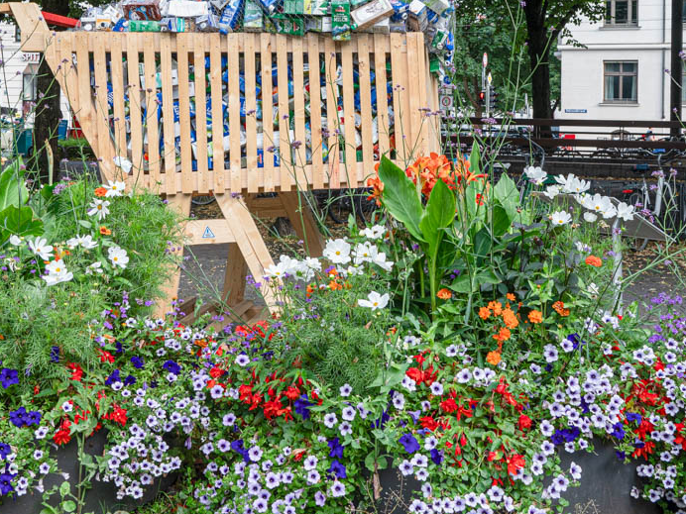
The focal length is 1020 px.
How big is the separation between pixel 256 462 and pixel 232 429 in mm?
197

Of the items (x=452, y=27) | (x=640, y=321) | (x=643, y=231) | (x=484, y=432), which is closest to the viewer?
(x=484, y=432)

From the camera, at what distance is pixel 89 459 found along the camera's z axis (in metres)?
2.97

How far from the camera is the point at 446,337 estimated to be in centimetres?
309

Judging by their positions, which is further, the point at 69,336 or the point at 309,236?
the point at 309,236

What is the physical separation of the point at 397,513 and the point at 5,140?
8.88 ft

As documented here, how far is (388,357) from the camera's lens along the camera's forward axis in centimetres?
287

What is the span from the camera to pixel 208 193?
416cm

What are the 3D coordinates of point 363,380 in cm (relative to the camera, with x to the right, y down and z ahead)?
(5, 35, 288)

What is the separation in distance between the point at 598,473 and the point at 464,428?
1.42ft

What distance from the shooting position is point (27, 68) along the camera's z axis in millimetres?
4663

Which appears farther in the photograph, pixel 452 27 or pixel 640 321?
pixel 452 27

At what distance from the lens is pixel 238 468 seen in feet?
9.58

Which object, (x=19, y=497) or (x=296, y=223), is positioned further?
(x=296, y=223)

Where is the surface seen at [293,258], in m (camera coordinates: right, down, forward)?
(-0.16, 0.01, 3.28)

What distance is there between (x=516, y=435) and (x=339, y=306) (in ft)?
1.98

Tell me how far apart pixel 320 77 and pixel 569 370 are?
1.68m

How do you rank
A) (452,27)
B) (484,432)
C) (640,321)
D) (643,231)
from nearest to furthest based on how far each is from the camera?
(484,432) → (640,321) → (452,27) → (643,231)

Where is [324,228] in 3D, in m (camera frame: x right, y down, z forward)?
(-0.06, -0.09, 3.35)

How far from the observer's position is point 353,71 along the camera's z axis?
4.18 meters

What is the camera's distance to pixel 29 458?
2.86m

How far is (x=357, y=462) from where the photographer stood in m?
2.83

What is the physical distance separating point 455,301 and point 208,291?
0.99 meters
